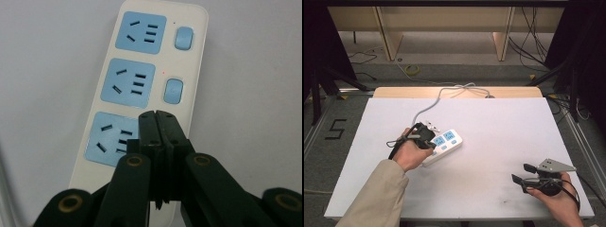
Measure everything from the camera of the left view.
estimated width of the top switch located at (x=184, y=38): 13 mm
